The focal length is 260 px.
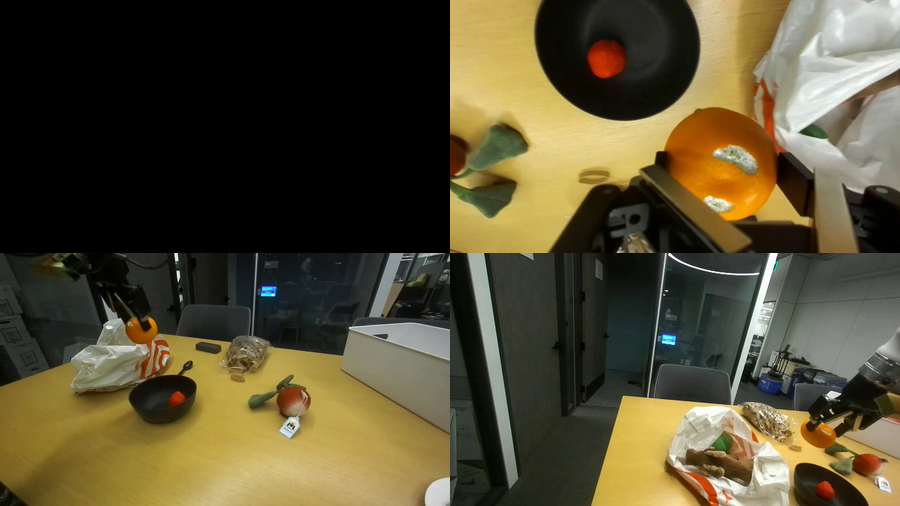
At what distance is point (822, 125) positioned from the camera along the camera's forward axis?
0.432m

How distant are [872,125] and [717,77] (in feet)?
0.742

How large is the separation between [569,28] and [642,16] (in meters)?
0.087

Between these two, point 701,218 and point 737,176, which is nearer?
point 701,218

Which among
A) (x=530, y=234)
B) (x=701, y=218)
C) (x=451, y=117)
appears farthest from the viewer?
(x=530, y=234)

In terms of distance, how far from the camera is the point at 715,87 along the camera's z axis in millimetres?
387

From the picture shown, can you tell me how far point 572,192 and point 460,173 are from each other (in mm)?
183

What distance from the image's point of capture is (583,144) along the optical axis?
0.438 m

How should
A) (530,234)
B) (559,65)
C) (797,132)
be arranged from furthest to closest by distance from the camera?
(530,234) > (559,65) > (797,132)

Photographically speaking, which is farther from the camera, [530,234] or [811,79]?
[530,234]

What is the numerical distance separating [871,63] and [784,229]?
203mm

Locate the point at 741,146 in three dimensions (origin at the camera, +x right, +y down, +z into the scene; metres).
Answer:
(0.036, 0.010, 0.142)

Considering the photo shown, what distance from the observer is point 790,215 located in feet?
2.012

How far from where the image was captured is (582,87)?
328mm

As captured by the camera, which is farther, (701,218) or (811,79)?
(811,79)

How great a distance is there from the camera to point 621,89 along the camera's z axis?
1.172ft

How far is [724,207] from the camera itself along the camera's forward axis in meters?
0.141

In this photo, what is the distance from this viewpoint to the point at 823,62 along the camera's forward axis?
0.220 m

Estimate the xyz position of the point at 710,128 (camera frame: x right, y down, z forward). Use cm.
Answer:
(2.0, 0.0, 14.6)

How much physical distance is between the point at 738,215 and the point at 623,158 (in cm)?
34.4

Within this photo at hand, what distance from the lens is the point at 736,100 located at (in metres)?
0.403

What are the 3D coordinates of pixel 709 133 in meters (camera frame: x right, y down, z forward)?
(0.019, 0.003, 0.145)

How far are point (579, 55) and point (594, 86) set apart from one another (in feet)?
0.141
